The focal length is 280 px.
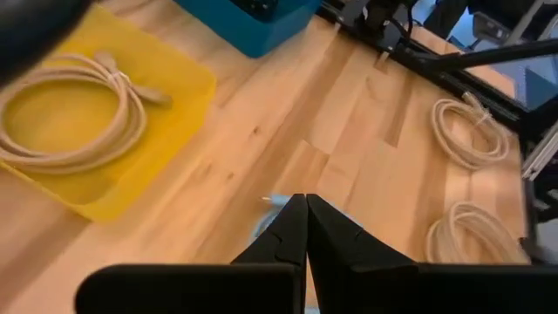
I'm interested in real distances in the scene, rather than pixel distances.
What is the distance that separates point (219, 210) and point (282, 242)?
0.246 m

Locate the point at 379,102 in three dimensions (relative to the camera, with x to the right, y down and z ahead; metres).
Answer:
(0.166, -0.096, 0.473)

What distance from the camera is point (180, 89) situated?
1.130 ft

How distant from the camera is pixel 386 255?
0.061 meters

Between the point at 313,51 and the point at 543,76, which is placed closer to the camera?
the point at 313,51

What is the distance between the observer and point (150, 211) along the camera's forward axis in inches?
11.06

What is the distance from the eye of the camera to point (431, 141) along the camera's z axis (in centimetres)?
46.1

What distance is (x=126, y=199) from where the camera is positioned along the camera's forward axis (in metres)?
0.271

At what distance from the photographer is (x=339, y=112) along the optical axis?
0.433m

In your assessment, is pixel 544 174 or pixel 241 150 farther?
pixel 544 174

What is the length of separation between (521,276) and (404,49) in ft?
1.944

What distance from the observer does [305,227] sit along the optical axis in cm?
7.7

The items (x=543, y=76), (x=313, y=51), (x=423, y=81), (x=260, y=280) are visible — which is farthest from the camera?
(x=543, y=76)

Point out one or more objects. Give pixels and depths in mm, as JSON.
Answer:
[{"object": "beige coil", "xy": [71, 118], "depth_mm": 304}]

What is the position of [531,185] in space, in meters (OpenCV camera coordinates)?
(0.432, 0.044, 0.482)

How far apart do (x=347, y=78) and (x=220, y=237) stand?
1.107 ft

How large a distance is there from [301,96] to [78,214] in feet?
1.022

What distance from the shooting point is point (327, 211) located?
8.9cm
